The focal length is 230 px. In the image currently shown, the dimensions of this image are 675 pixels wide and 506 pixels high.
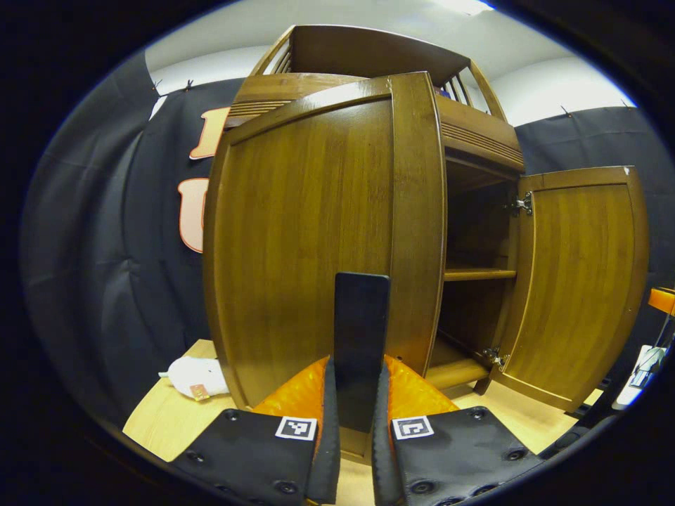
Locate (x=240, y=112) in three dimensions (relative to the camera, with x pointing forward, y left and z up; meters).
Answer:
(0.255, 0.152, 0.241)

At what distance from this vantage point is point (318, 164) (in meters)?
0.17

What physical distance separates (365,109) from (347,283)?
6.07 inches

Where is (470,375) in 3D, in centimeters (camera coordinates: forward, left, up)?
(38.9, -30.8, -33.2)

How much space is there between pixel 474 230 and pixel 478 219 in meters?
0.03

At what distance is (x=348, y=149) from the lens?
0.16 metres

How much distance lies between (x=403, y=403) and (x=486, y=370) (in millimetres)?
529

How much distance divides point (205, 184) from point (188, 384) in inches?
29.78

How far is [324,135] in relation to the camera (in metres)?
0.17

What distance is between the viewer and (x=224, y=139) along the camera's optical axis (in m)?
0.24

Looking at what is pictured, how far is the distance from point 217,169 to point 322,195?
17.2 centimetres

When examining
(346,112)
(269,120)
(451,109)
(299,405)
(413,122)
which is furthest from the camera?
(451,109)

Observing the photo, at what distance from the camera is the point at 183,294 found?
772 millimetres

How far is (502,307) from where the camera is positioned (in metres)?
0.39

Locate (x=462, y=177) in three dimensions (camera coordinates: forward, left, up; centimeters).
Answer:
(41.5, -27.1, 19.2)

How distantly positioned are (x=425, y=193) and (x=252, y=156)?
186mm

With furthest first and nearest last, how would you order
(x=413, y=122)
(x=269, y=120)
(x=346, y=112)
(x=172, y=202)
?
(x=172, y=202) → (x=269, y=120) → (x=346, y=112) → (x=413, y=122)

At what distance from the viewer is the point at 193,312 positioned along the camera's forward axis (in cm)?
78.8

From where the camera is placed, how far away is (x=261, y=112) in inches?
10.22

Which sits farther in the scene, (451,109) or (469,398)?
(469,398)

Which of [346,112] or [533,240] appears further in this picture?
[533,240]

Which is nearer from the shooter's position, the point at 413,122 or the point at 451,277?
the point at 413,122

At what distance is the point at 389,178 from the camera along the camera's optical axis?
14.1 cm
